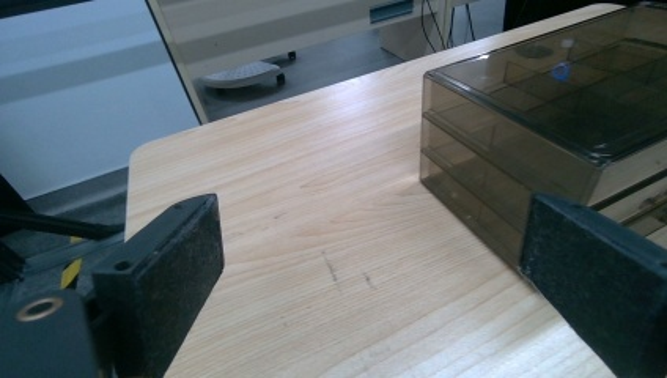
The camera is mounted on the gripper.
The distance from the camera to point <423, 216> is 27 cm.
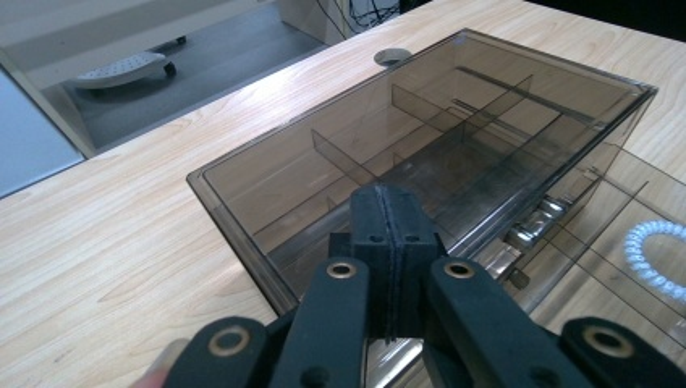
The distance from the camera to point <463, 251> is 14 cm.
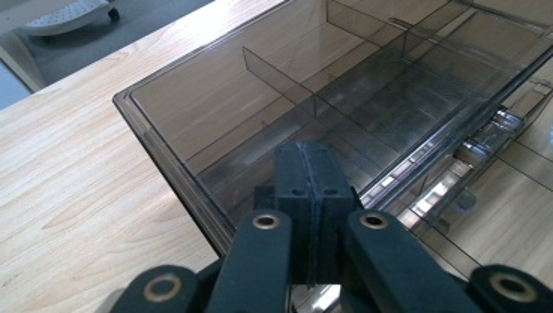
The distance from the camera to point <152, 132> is 14 cm.
